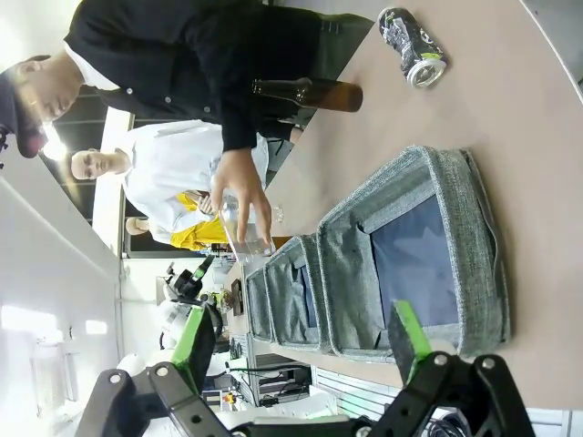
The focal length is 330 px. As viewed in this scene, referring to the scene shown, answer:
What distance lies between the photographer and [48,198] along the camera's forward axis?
2.692 meters

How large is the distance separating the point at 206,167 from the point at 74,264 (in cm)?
287.8

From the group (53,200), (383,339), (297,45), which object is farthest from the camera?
(53,200)

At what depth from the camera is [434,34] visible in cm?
36.5

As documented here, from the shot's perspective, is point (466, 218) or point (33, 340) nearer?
point (466, 218)

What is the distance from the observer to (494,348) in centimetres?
27.2

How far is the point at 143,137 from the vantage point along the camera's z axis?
134.6cm

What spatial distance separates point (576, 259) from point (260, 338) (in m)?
0.951

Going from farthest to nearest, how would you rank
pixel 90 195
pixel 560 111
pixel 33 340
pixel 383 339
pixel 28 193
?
pixel 90 195
pixel 28 193
pixel 33 340
pixel 383 339
pixel 560 111

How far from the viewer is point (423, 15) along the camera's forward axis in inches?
14.85

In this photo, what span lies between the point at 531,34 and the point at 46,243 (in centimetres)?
349.3

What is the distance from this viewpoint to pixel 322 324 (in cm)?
55.5

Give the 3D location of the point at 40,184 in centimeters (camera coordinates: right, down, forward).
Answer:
(-244.4, -39.5, 251.3)

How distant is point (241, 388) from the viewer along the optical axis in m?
2.301

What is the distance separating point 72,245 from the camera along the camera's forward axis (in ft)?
10.558

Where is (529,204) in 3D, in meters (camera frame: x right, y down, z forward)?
(0.233, -0.020, 0.263)

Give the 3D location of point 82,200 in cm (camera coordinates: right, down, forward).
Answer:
(-310.5, -35.9, 417.6)

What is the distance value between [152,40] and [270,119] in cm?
42.7

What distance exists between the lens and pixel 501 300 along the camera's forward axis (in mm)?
275

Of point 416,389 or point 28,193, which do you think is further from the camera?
point 28,193

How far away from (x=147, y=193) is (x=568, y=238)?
60.59 inches

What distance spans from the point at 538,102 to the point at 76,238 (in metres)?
4.300

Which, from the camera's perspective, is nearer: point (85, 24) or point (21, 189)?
point (85, 24)
